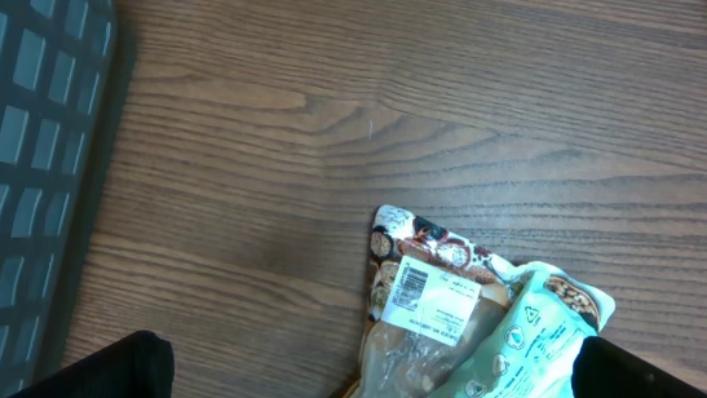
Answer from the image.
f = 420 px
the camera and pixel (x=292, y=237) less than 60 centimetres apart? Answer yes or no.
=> yes
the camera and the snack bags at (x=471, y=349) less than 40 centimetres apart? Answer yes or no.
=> yes
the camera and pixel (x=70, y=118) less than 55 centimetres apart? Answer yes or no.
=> yes
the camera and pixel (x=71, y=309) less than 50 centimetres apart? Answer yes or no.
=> yes
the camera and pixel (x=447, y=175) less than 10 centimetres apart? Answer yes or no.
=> no
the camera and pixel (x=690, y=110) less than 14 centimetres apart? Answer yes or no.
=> no
